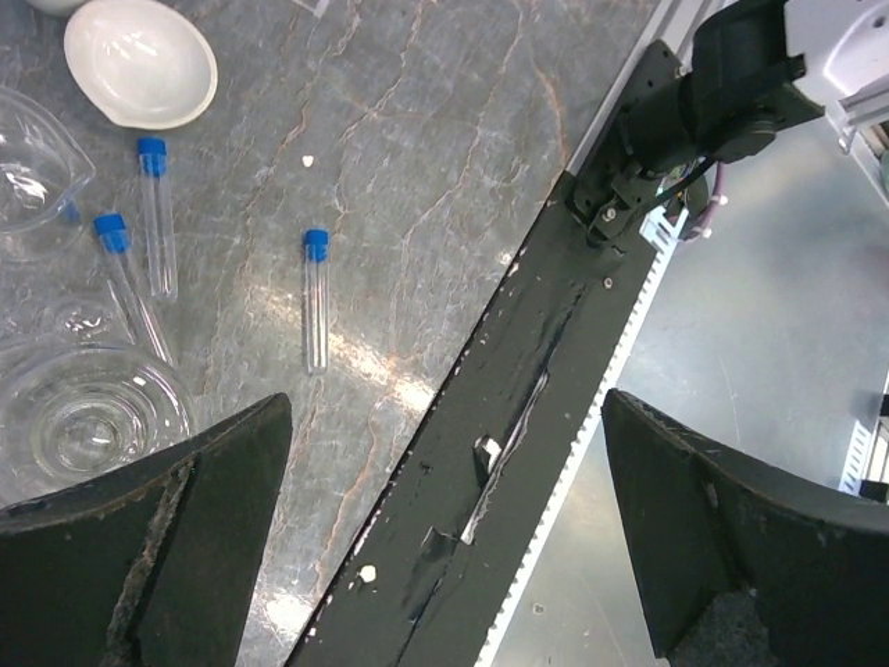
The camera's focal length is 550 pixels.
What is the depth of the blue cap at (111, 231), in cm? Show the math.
Physical size ~ 1.9 cm
Edge pixels: (106, 214), (118, 253)
Size in the image = sqrt((118 - 106)**2 + (253 - 214)**2) = 41 px
Distance from the camera = focal length * physical size / size in the image = 550 * 1.9 / 41 = 25.5 cm
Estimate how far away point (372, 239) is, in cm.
34.3
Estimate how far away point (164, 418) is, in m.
0.280
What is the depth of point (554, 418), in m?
0.400
